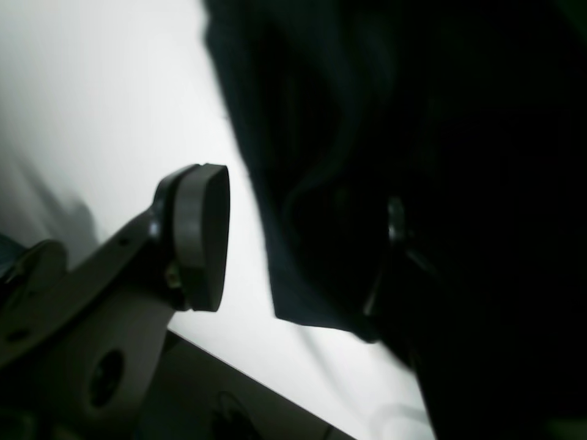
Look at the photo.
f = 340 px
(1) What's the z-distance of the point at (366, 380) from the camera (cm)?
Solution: 23.9 cm
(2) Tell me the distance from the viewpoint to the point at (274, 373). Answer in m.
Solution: 0.292 m
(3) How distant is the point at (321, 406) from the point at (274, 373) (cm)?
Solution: 4.7 cm
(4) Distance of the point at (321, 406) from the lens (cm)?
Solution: 27.4 cm
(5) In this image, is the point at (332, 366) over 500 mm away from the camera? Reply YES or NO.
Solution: NO
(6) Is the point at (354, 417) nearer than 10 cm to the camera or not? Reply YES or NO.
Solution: NO
